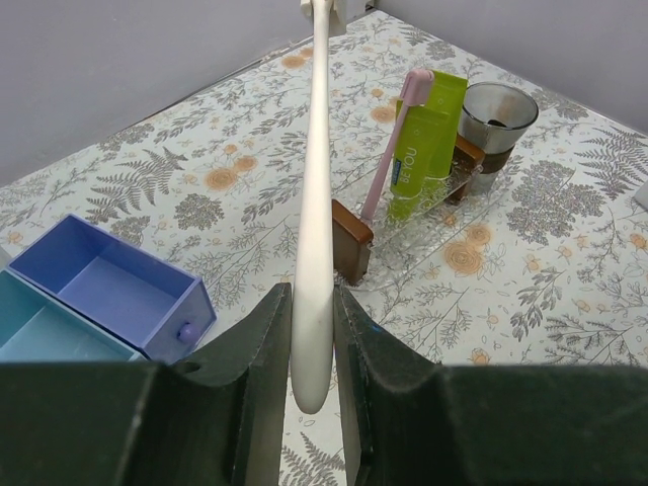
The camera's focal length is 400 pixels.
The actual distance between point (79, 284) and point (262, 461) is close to 427 millimetres.
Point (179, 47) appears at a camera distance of 598 millimetres.
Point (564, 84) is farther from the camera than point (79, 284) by 235 millimetres.
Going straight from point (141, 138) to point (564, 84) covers 683 millimetres.
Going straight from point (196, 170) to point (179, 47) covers 220 millimetres.
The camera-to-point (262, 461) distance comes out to 71 millimetres.
